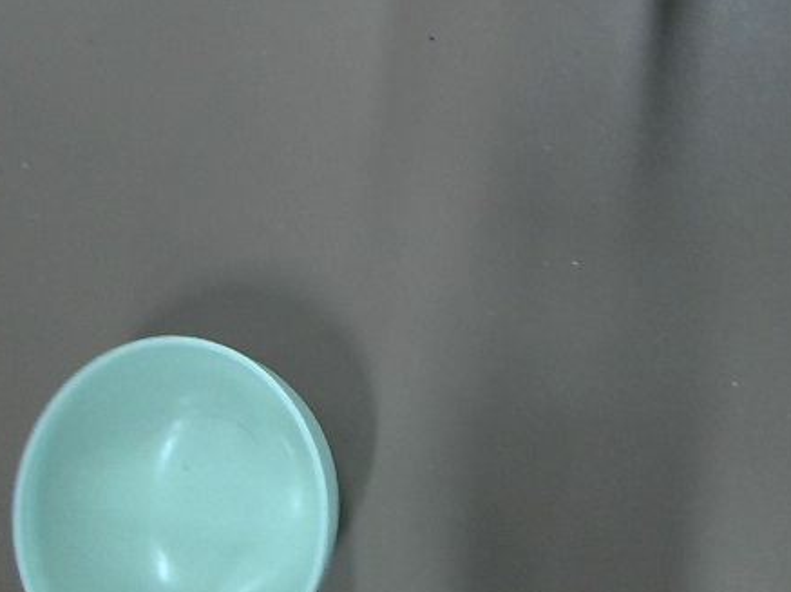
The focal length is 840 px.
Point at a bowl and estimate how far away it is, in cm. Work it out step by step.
Location: (174, 516)
Opposite edges: (15, 499), (337, 499)
Apparent span = 337 - 15 = 322 px
Real span ~ 13.5 cm
Distance from the camera = focal length * real span / apparent span = 840 * 13.5 / 322 = 35.2 cm
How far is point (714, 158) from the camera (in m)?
0.361
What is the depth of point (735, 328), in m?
0.349
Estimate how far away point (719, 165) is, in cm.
36.0
